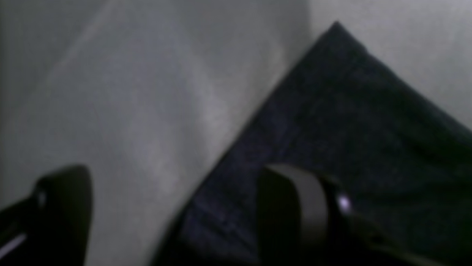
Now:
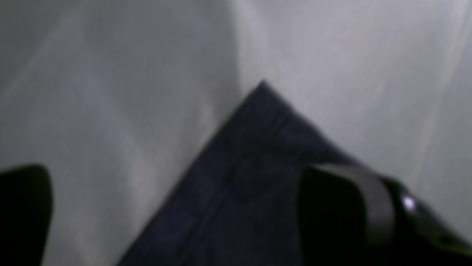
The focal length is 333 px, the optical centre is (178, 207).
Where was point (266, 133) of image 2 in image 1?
[338, 73]
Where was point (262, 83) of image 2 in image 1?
[335, 24]
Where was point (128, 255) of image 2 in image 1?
[204, 184]
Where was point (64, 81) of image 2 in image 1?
[142, 20]
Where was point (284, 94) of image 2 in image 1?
[356, 37]
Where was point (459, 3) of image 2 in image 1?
out of view
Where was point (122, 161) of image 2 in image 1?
[198, 97]
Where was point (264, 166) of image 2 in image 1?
[337, 105]
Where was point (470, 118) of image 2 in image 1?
out of view
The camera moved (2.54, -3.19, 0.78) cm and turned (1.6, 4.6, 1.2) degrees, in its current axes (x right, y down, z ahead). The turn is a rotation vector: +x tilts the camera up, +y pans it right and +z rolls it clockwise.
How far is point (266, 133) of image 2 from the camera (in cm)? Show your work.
Match in image 1: (338, 73)
Lens distortion: small
Corrected for the turn = (338, 73) rotated by (-1.6, -4.6, -1.2) degrees = (302, 85)
Parallax in y = 85 - 133 = -48 px
Pixels from centre = 85 - 207 = -122 px
Depth = (focal length × move down - pixels from centre × move ahead) / parallax = (333 × (-3.19) - (-122) × 0.78) / (-48) = (-1062.27 - (-95.16)) / (-48) = -967.11 / (-48) = 20.1 cm
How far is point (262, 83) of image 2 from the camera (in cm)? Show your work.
Match in image 1: (335, 24)
Lens distortion: small
Corrected for the turn = (335, 24) rotated by (-1.6, -4.6, -1.2) degrees = (298, 39)
Parallax in y = 39 - 83 = -44 px
Pixels from centre = 39 - 207 = -168 px
Depth = (focal length × move down - pixels from centre × move ahead) / parallax = (333 × (-3.19) - (-168) × 0.78) / (-44) = (-1062.27 - (-131.04)) / (-44) = -931.23 / (-44) = 21.2 cm
